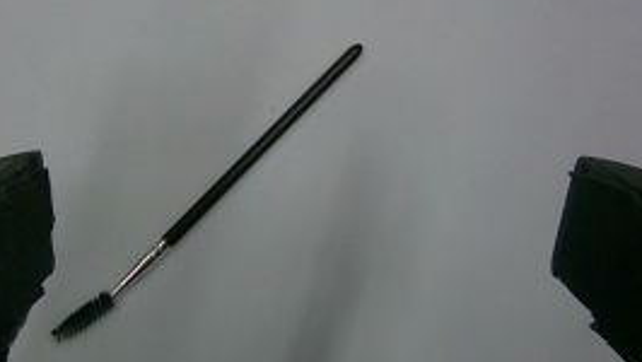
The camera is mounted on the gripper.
| measured depth of the point at [278, 276] (centimeters) | 20 |
| measured depth of the point at [493, 73] (centimeters) | 23 |
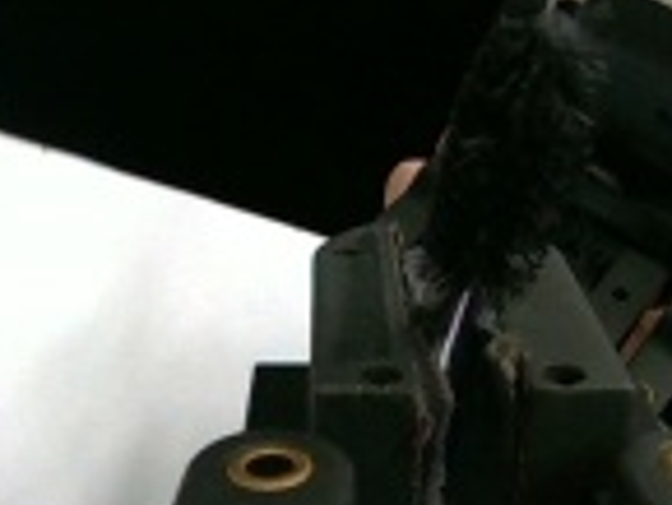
| measured depth of the point at [113, 238] (centimeters) | 44 |
| measured depth of the point at [34, 206] (centimeters) | 44 |
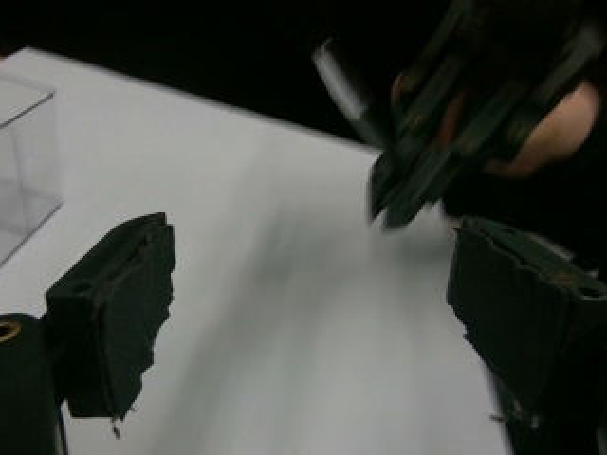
| measured depth of the point at [465, 378] (centimeters) | 28 |
| measured depth of the point at [556, 323] (centimeters) | 7 |
